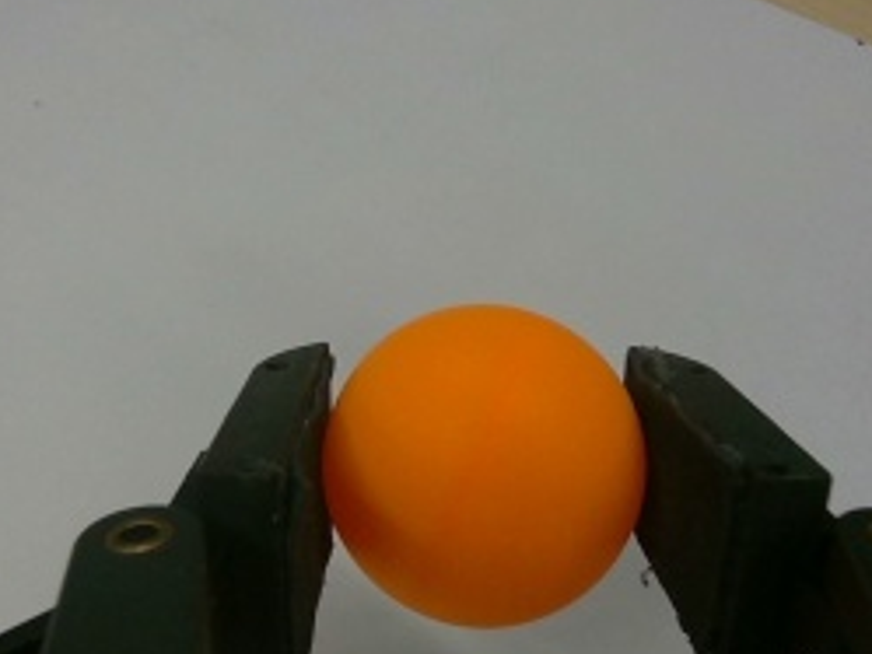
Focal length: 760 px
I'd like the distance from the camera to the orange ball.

It's 0.082m away.

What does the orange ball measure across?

I'd estimate 0.037m.

